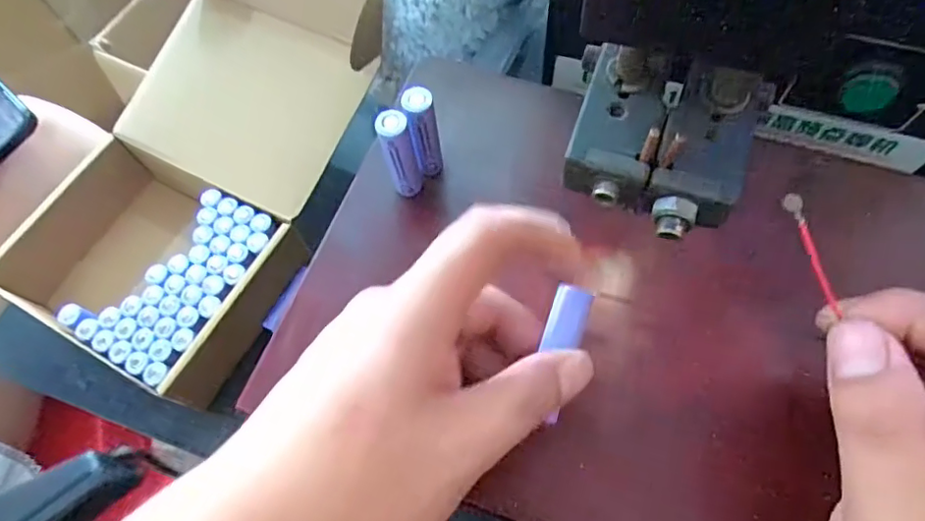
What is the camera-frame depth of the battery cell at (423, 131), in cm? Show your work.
Edges: (413, 86), (431, 177)
Physical span across the view: about 4.5 cm
Span in the image = sqrt((431 - 413)^2 + (177 - 86)^2) = 93 px
Focal length: about 560 px
Depth = focal length * physical span / span in the image = 560 * 4.5 / 93 = 27.1 cm
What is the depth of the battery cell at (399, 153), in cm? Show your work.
Edges: (386, 109), (412, 197)
Physical span across the view: about 4.3 cm
Span in the image = sqrt((412 - 386)^2 + (197 - 109)^2) = 92 px
Depth = focal length * physical span / span in the image = 560 * 4.3 / 92 = 26.2 cm
